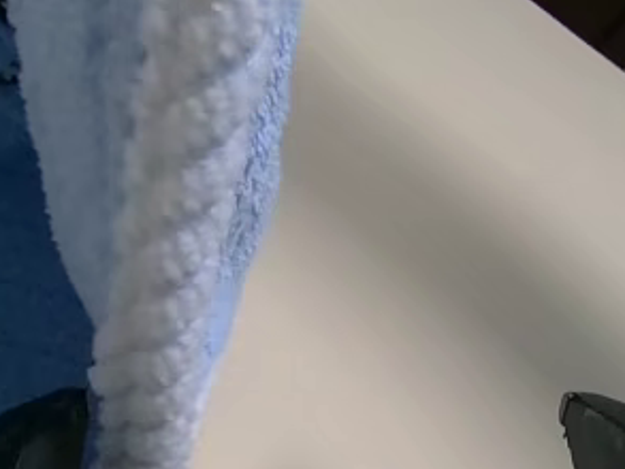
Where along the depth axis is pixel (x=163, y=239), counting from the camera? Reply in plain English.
Somewhere near 0.090 metres.
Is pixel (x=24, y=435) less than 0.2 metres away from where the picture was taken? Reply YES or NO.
YES
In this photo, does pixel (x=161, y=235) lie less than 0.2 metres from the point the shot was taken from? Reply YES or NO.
YES
